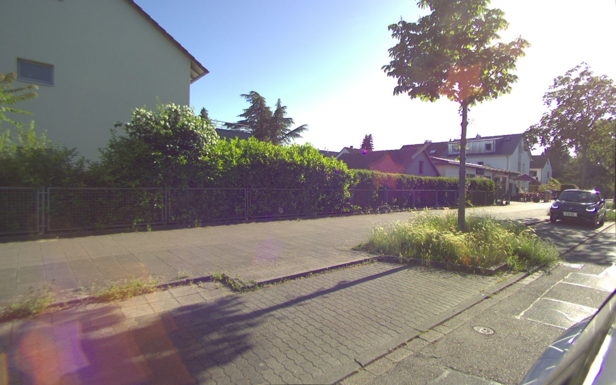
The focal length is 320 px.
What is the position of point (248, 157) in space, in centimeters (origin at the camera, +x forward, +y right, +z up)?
(1018, -178, 98)

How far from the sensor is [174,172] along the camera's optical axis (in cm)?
851

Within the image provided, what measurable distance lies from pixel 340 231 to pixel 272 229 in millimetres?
1872

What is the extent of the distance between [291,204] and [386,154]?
18971mm

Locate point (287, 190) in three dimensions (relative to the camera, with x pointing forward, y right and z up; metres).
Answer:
(11.25, -0.58, -0.04)

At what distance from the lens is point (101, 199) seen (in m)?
7.51

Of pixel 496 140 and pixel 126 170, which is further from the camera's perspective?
pixel 496 140

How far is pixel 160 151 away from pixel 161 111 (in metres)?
1.16

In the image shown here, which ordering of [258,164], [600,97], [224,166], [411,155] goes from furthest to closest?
[411,155], [600,97], [258,164], [224,166]

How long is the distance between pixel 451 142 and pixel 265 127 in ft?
105

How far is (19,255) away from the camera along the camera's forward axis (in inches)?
206

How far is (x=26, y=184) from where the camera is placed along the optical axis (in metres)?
6.72

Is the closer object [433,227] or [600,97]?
[433,227]

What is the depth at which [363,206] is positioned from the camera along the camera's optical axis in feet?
46.4

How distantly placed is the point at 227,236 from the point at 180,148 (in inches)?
115

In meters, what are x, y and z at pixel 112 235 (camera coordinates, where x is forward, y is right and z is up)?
(7.11, -4.26, -1.01)

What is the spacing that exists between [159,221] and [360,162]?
2300cm

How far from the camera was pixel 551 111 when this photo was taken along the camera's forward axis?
19.5 meters

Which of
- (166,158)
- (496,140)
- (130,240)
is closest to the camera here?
(130,240)

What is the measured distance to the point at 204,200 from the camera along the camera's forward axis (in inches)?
361

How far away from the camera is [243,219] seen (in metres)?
9.89

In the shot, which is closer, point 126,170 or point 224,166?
point 126,170

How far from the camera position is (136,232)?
299 inches
